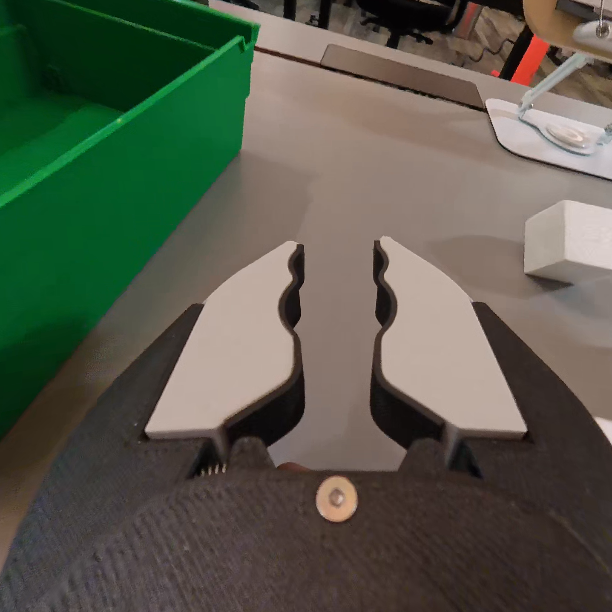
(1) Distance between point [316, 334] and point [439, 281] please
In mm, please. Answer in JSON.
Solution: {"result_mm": 128}
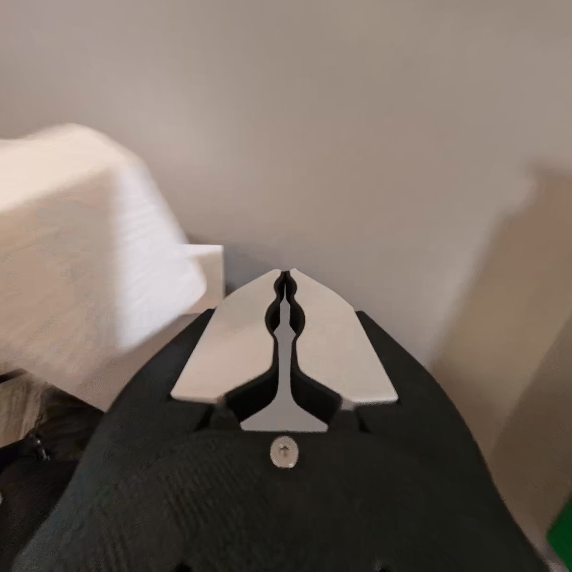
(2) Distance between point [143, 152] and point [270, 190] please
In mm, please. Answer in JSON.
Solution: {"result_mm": 123}
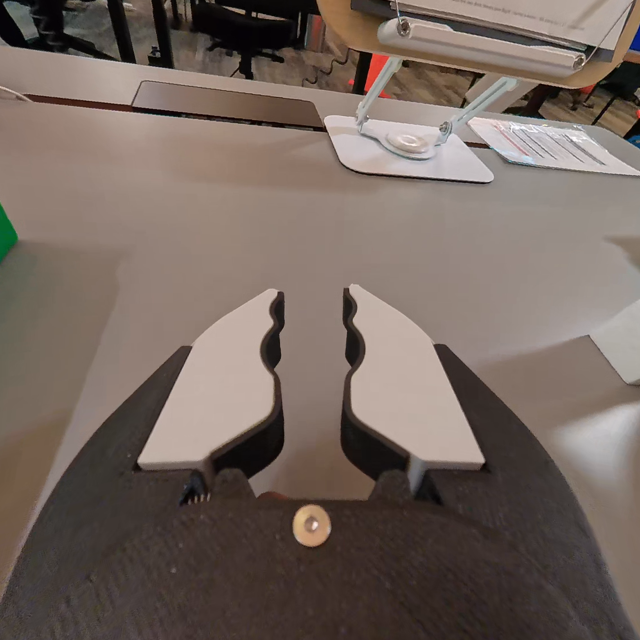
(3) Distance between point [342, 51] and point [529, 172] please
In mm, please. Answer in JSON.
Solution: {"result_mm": 4252}
